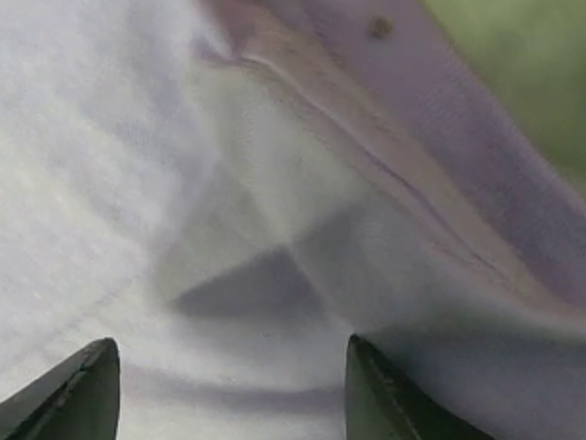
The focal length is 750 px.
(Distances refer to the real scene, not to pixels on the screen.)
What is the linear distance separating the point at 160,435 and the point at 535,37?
0.120 meters

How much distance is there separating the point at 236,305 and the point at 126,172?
3.6 cm

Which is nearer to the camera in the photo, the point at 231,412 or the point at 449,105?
the point at 449,105

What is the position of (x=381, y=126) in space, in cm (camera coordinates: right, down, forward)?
(1.5, -1.6, 13.0)

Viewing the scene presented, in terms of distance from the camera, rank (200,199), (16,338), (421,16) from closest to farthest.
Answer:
(421,16), (200,199), (16,338)

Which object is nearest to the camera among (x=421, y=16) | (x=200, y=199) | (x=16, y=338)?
(x=421, y=16)

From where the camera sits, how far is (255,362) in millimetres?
159

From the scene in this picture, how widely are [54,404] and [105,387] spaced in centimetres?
2.8

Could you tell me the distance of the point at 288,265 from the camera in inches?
5.75

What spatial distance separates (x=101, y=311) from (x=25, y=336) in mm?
28

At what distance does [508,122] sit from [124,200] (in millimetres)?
78

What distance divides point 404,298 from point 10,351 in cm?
11.0

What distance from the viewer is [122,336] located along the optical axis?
6.74 inches

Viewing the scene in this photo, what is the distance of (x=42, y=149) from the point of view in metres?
0.162

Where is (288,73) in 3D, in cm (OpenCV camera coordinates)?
(-0.1, -2.5, 13.1)

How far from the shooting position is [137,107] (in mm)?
150

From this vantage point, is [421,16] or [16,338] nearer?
[421,16]

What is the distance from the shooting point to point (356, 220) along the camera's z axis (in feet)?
0.436

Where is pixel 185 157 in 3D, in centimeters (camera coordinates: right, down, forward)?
(-2.1, -1.2, 14.9)

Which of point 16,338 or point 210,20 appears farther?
point 16,338

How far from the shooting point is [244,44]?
13.2 centimetres

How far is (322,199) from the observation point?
134 millimetres

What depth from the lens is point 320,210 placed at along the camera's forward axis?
136 millimetres
